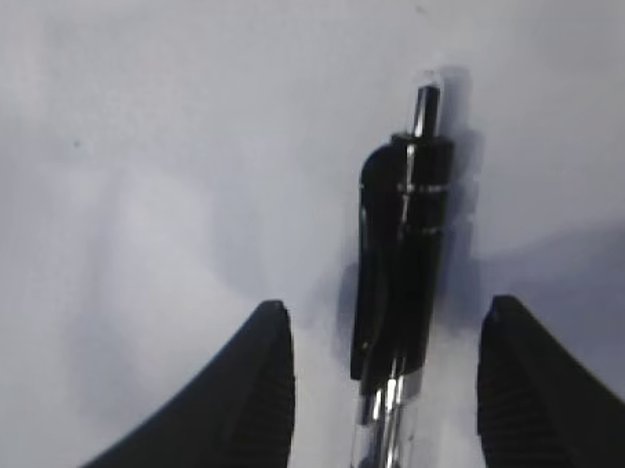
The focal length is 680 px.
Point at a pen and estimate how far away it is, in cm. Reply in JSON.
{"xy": [404, 176], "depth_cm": 11.8}
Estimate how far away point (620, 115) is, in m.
0.12
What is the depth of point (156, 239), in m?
0.14
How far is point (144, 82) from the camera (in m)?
0.13
